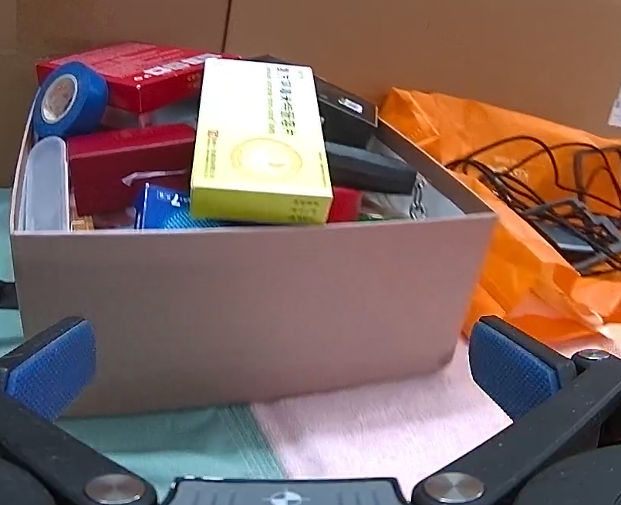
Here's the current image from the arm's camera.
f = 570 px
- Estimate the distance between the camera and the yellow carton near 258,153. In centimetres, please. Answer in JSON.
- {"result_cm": 28.2}
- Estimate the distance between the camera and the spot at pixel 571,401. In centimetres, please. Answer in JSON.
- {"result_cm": 7.9}
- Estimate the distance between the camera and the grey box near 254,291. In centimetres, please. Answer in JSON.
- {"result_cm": 28.7}
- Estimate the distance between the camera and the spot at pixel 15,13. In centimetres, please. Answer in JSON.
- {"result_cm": 42.4}
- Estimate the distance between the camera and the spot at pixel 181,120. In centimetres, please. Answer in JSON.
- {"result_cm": 38.0}
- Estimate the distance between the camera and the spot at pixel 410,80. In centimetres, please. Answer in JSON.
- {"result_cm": 59.8}
